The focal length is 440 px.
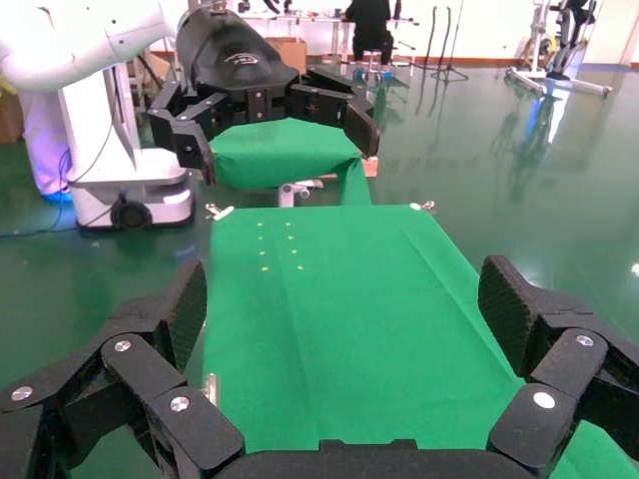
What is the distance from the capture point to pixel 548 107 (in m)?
3.849

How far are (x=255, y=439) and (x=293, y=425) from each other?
55 mm

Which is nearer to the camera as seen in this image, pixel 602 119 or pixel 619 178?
pixel 619 178

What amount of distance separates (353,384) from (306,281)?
26.3cm

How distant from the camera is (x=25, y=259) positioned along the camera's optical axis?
5.886ft

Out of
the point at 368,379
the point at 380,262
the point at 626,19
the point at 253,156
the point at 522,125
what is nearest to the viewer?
the point at 368,379

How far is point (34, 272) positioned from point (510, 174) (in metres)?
2.591

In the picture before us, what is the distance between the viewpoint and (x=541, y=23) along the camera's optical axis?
4538 mm

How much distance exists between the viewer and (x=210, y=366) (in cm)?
67.7

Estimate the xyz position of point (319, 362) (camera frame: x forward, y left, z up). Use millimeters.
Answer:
(693, -1, -197)

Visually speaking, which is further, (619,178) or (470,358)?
(619,178)

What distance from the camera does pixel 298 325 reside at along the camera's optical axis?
0.761 metres

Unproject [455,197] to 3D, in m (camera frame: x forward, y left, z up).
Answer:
(2.452, -0.764, 0.238)

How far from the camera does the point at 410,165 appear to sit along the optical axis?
281.4 centimetres

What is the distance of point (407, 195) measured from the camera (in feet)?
8.154

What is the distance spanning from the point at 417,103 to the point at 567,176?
165.1cm

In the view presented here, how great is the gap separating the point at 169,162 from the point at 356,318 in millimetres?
1521

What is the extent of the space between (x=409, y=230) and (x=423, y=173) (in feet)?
5.830

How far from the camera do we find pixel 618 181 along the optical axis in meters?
2.622

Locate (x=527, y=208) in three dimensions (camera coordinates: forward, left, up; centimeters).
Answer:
(234.9, -112.2, 16.9)

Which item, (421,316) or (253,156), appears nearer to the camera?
(421,316)

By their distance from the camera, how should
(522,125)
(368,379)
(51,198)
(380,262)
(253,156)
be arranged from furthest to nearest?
(522,125)
(51,198)
(253,156)
(380,262)
(368,379)

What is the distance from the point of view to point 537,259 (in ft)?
6.430
